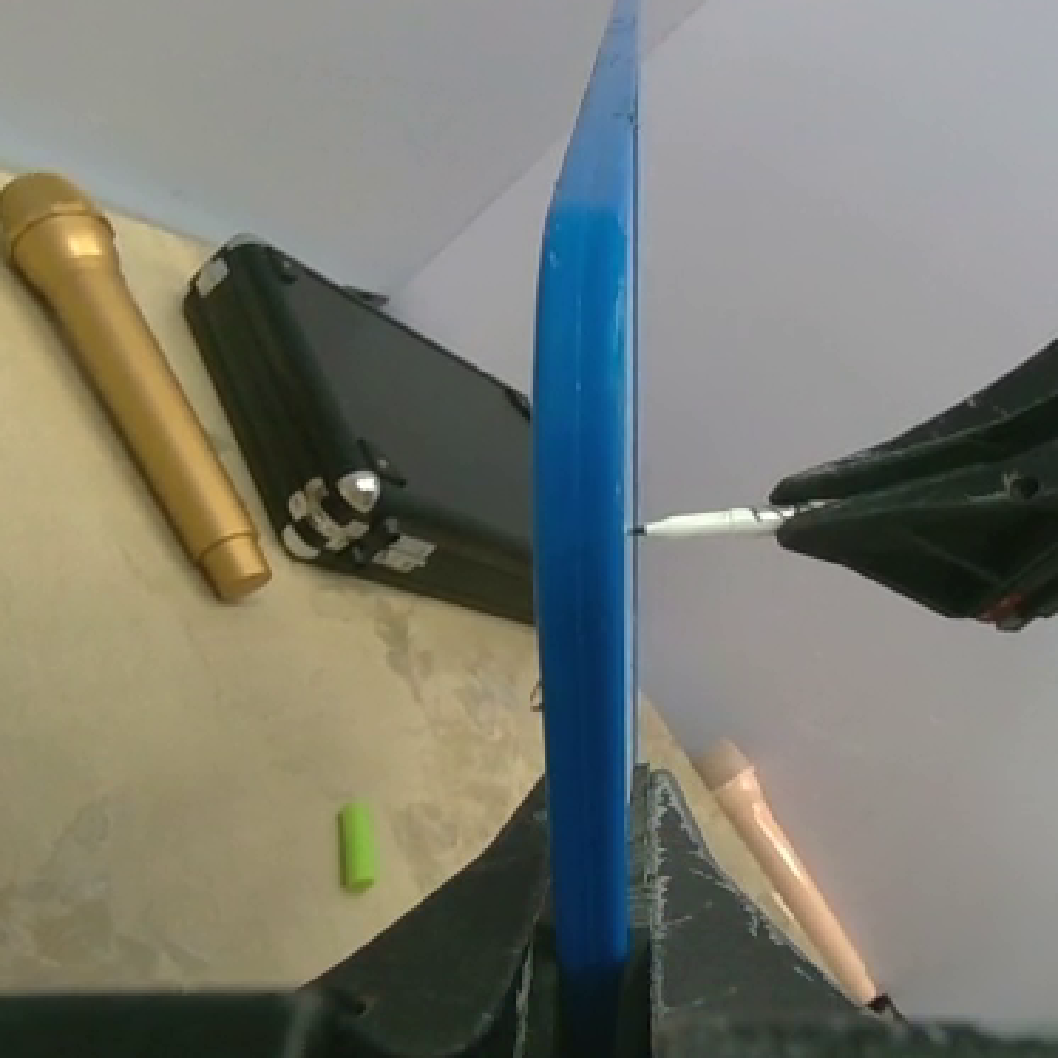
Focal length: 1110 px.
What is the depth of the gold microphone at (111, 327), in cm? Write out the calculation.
Physical size ≈ 23.3 cm
Opposite edges: (20, 176), (265, 581)
Size in the image = √((265 − 20)² + (581 − 176)²) = 473 px
Depth = focal length × physical size ÷ size in the image = 1110 × 23.3 ÷ 473 = 54.7 cm
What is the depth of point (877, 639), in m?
0.87
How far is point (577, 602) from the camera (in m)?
0.07
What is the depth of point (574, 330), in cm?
6.8
